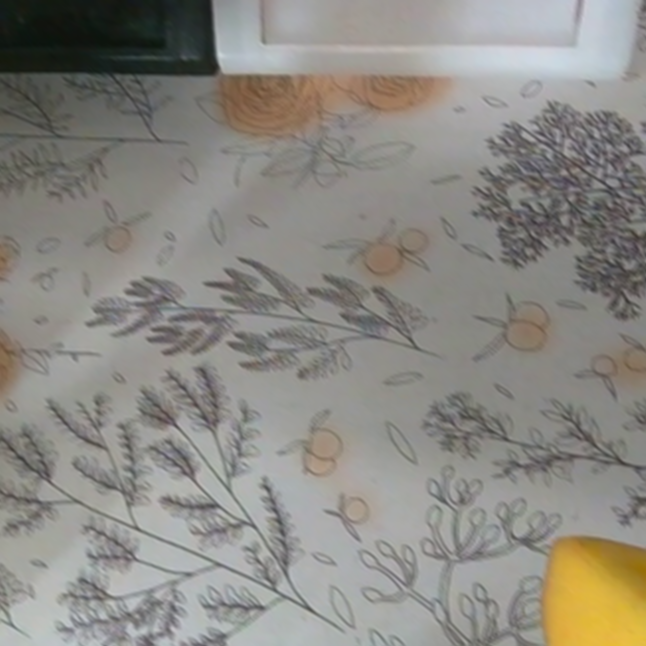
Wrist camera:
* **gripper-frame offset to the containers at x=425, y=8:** 0.053 meters right; 0.051 meters up; 0.164 meters forward
